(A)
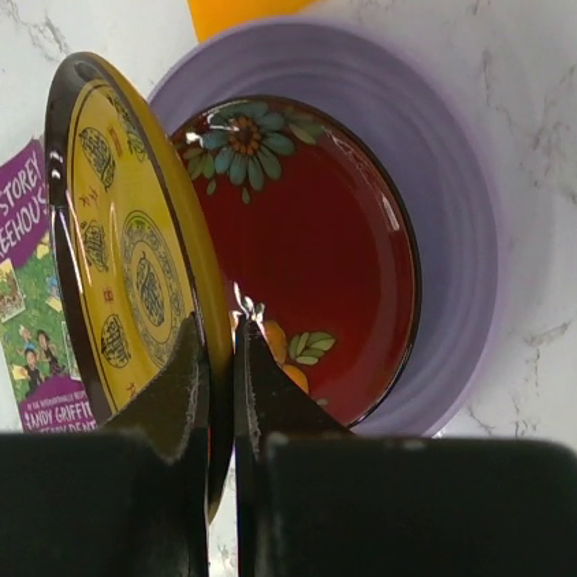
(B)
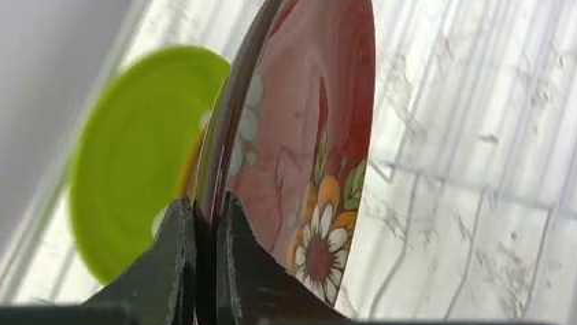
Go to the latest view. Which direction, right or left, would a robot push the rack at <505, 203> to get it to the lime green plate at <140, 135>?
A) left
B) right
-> A)
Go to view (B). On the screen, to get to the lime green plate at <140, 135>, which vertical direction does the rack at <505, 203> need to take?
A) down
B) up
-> B)
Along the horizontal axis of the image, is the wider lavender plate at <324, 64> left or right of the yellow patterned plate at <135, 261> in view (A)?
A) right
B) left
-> A)
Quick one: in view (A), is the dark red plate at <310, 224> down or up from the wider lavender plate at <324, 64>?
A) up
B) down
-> B)
